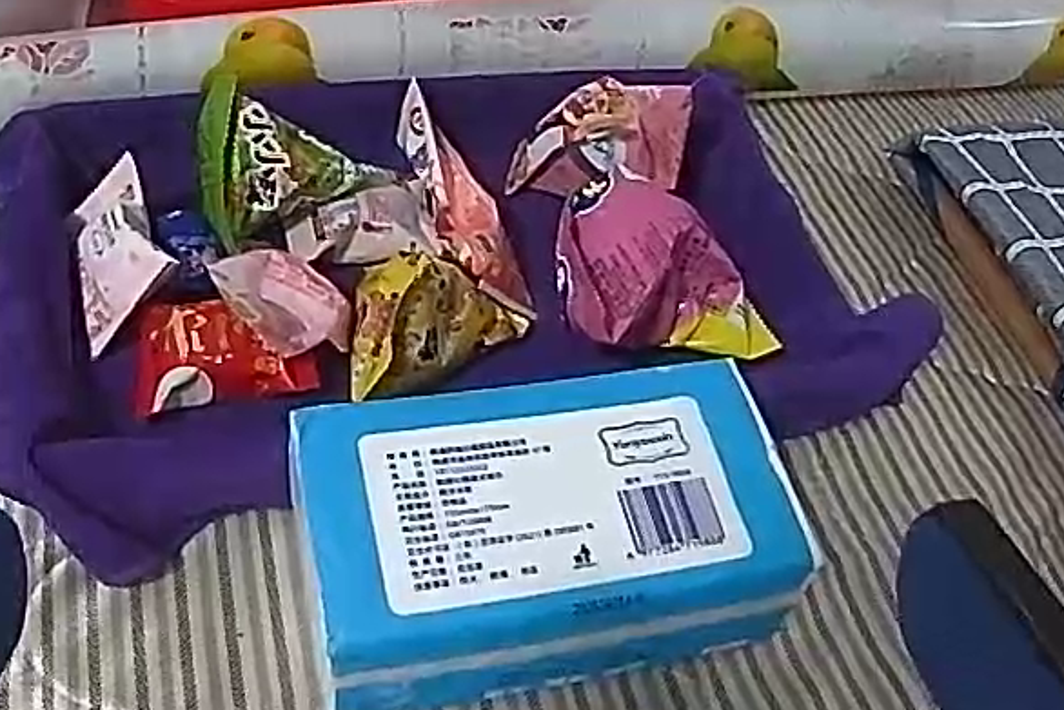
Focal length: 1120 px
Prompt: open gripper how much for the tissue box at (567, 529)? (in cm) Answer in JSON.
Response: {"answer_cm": 9.7}

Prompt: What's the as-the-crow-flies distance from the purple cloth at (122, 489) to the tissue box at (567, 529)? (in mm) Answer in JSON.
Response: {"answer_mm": 147}

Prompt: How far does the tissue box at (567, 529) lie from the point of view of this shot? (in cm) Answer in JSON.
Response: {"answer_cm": 32.5}

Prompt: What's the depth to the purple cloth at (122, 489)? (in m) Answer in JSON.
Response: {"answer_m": 0.351}

